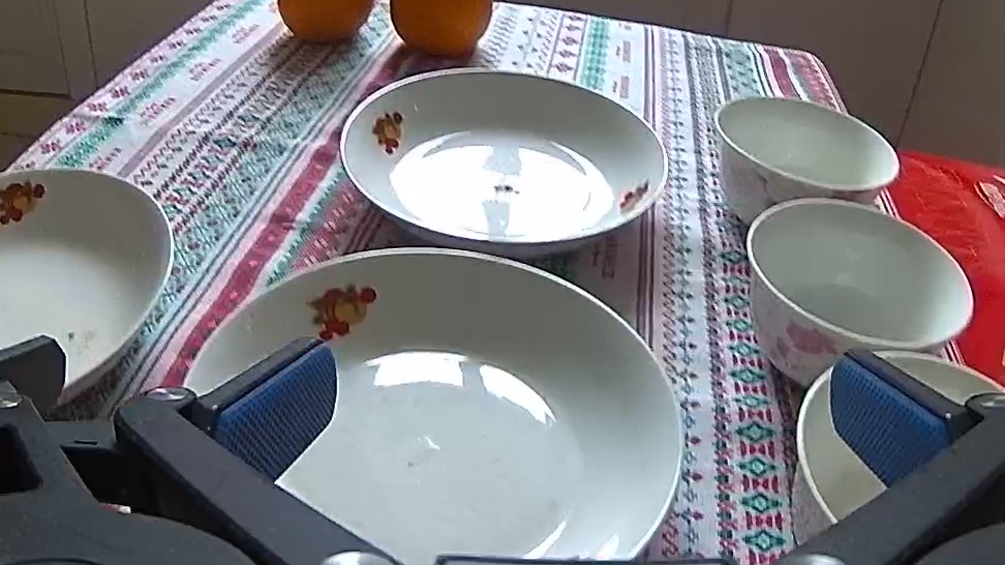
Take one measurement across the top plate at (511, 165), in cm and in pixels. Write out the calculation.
Actual size ≈ 18.1 cm
Edge pixels: (341, 136), (660, 188)
Size in pixels = √((660 − 341)² + (188 − 136)²) = 323 px
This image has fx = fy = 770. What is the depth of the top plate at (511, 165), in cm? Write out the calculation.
Depth = focal length × actual size / size in pixels = 770 × 18.1 / 323 = 43.1 cm
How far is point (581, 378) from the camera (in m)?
0.307
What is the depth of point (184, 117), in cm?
47.1
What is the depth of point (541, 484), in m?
0.270
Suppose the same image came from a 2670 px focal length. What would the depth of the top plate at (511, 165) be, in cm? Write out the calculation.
Depth = focal length × actual size / size in pixels = 2670 × 18.1 / 323 = 149.6 cm
